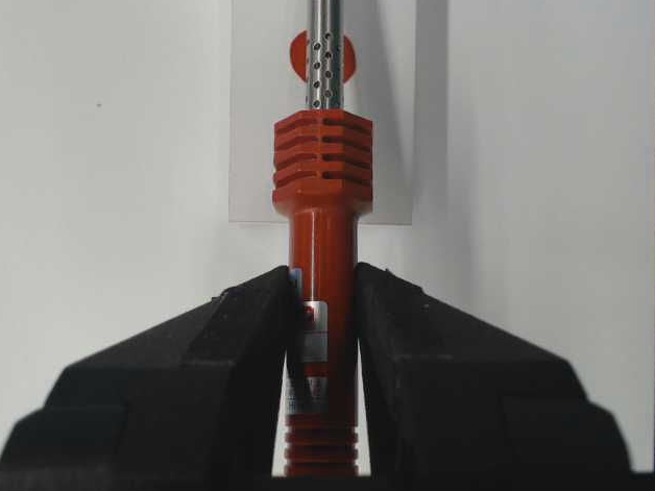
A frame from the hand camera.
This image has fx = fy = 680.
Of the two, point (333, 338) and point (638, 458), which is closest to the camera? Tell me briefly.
The nearer one is point (333, 338).
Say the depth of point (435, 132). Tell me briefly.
Roughly 22.0 cm.
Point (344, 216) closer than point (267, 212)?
yes
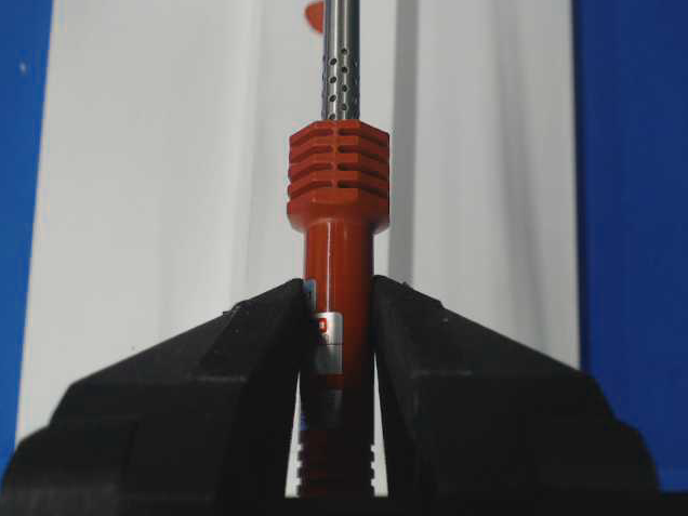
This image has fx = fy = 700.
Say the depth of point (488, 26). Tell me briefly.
Roughly 31.6 cm.
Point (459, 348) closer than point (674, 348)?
yes
